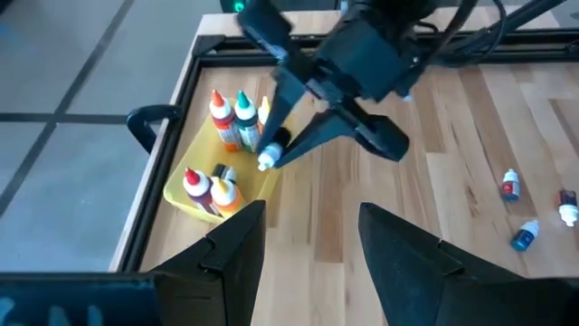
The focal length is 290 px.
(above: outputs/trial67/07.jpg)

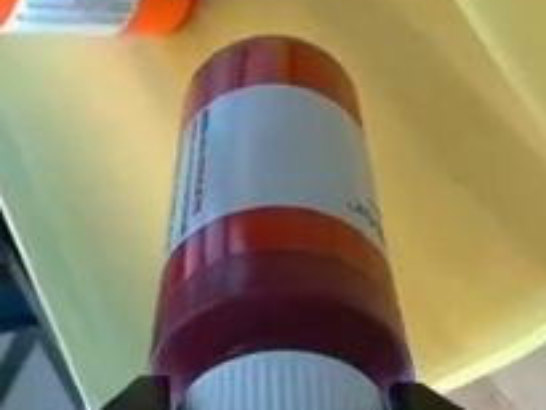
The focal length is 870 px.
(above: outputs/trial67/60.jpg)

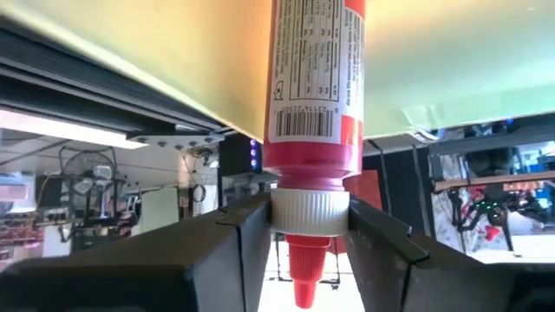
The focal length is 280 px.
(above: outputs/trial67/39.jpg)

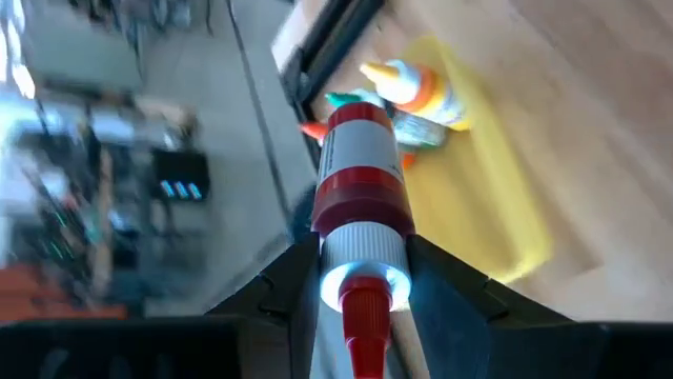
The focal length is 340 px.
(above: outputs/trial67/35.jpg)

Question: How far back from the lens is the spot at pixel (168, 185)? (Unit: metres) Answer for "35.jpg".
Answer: 3.086 m

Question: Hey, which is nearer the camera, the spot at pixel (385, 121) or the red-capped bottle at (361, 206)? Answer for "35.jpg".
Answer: the red-capped bottle at (361, 206)

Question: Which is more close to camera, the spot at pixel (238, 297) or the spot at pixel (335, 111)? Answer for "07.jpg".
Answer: the spot at pixel (238, 297)

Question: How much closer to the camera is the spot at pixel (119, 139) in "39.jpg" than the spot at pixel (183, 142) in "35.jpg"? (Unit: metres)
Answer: 3.715 m

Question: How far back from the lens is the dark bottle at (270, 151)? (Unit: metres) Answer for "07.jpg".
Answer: 0.268 m

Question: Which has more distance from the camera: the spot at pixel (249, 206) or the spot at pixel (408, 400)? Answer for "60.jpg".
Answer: the spot at pixel (249, 206)

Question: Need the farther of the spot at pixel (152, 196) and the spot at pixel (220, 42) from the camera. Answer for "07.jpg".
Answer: the spot at pixel (220, 42)

